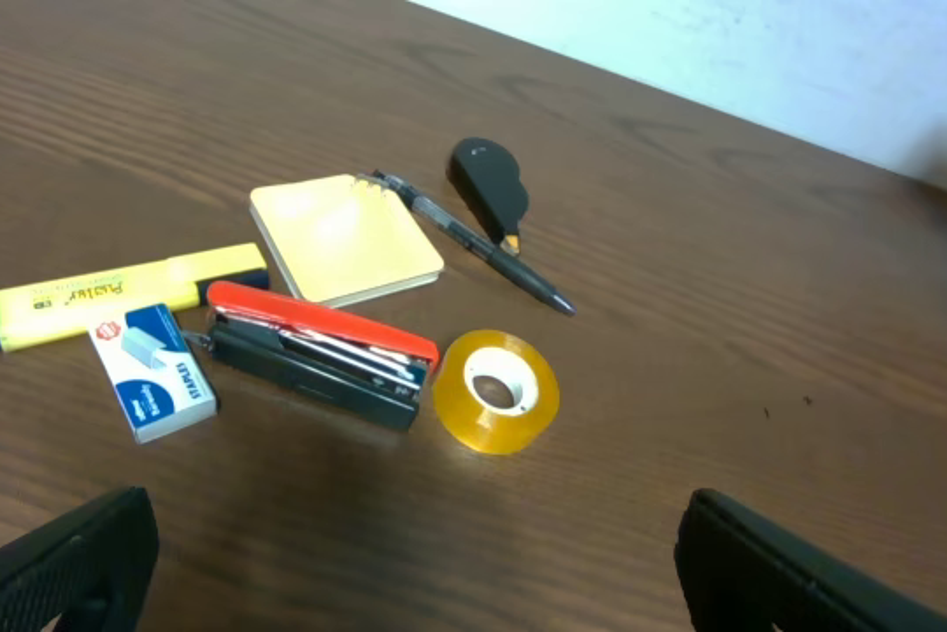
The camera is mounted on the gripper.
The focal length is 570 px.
Compared with the jaws, the red-and-black stapler @ (356, 362) is off to the left.
The camera sees the yellow highlighter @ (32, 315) at a depth of twenty-two centimetres.
Projected onto the approach axis, the distance from the fingertips to the red-and-black stapler @ (356, 362) comes to fourteen centimetres.
In the pointing direction, the distance still to close between the jaws and the tape roll is sixteen centimetres.
The gap between the jaw tips and the yellow spiral-bound notebook is about twenty-one centimetres.
The left-right offset of the tape roll with respect to the end effector is four centimetres to the right.
